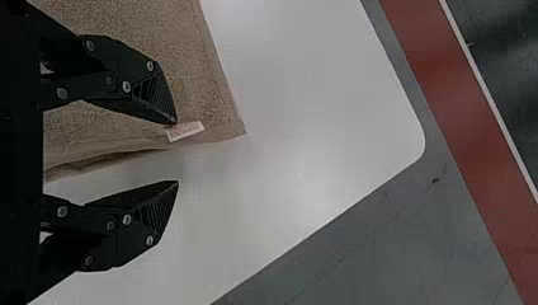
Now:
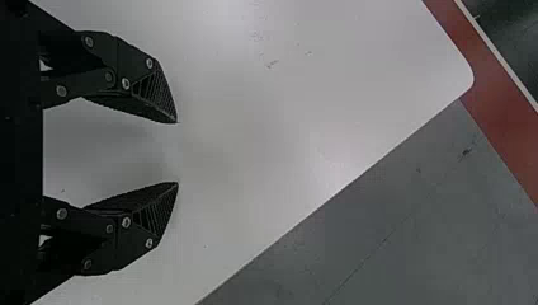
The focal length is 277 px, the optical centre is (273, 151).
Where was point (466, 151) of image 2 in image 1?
[435, 180]
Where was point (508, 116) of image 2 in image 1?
[481, 148]
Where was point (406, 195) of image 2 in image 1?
[369, 217]
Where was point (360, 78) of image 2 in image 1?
[290, 149]
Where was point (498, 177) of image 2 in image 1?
[461, 207]
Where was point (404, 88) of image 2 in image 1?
[340, 161]
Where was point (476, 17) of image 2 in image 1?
[469, 44]
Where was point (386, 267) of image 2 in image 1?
[337, 288]
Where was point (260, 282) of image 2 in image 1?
hidden
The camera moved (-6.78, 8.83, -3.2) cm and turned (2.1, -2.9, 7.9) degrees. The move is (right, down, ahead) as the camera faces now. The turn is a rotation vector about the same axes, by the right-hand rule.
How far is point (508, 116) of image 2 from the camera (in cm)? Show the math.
Same point in image 1: (481, 148)
Lens distortion: small
Corrected for the turn = (481, 148) rotated by (-2.1, 2.9, -7.9) degrees = (502, 128)
Shift in y = 128 - 116 = 12 px
Pixels from centre = 128 - 151 = -23 px
Depth = (focal length * move down - pixels from centre * move ahead) / shift = (277 * 8.83 - (-23) * (-3.2)) / 12 = (2445.91 - 73.6) / 12 = 2372.31 / 12 = 197.7 cm
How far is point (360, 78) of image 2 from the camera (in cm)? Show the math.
Same point in image 1: (290, 149)
Lens distortion: small
Corrected for the turn = (290, 149) rotated by (-2.1, 2.9, -7.9) degrees = (304, 156)
Shift in y = 156 - 78 = 78 px
Pixels from centre = 156 - 151 = 5 px
Depth = (focal length * move down - pixels from centre * move ahead) / shift = (277 * 8.83 - 5 * (-3.2)) / 78 = (2445.91 - (-16)) / 78 = 2461.91 / 78 = 31.6 cm
